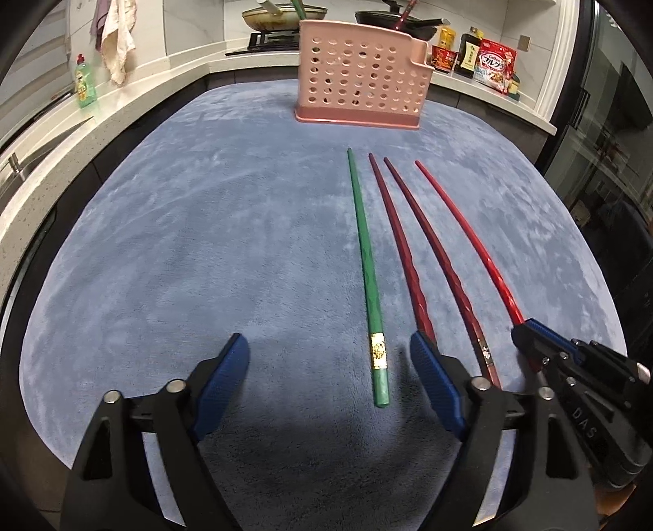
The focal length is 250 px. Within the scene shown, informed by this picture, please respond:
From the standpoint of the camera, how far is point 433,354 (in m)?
0.093

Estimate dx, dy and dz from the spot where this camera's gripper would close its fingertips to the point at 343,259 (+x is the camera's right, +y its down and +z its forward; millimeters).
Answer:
(11, -39, 32)

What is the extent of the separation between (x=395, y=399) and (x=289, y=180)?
0.185 metres

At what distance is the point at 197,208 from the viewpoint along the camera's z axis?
0.591ft

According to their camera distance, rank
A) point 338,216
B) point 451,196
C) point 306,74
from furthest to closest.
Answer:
point 306,74 → point 451,196 → point 338,216

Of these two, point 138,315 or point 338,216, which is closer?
point 138,315

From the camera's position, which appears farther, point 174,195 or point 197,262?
point 174,195

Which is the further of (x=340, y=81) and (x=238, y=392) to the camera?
(x=340, y=81)

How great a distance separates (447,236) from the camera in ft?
0.614

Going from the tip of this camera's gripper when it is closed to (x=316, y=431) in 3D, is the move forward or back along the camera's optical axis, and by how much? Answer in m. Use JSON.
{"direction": "back", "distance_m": 0.030}

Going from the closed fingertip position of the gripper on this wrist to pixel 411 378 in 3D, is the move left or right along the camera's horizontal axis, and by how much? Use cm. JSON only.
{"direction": "right", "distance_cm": 4.6}

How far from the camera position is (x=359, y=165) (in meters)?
0.234

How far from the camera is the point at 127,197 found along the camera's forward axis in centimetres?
18.6

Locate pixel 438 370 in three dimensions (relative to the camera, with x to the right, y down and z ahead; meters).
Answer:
(0.042, 0.040, 0.083)

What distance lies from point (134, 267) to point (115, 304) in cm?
3.2

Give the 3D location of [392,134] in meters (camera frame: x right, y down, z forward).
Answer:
(0.086, -0.172, 0.294)

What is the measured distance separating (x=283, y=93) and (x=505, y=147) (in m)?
0.430

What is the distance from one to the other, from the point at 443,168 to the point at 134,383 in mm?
340

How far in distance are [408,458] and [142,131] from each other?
0.561 m

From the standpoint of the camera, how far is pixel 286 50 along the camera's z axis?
55.7 cm

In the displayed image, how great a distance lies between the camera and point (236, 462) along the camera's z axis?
3.40 inches

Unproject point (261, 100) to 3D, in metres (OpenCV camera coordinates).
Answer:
(-0.111, -0.279, 0.350)

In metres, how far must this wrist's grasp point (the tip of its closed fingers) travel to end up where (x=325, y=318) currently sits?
0.009

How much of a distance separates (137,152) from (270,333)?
1.041 ft

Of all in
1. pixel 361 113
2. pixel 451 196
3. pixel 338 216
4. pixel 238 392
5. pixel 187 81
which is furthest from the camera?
pixel 187 81

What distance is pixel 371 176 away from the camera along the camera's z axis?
0.224 metres

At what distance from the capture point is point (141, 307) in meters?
0.126
